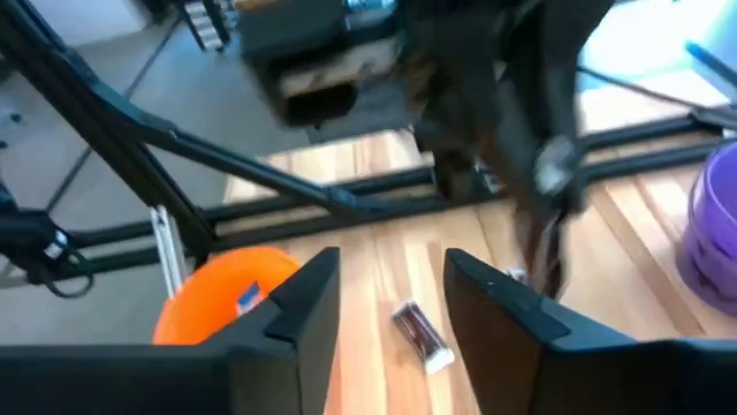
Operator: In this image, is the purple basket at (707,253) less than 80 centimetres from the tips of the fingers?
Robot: Yes.
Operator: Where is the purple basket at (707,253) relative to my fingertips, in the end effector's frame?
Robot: Right: 29.0 centimetres / down: 9.9 centimetres / forward: 19.6 centimetres.
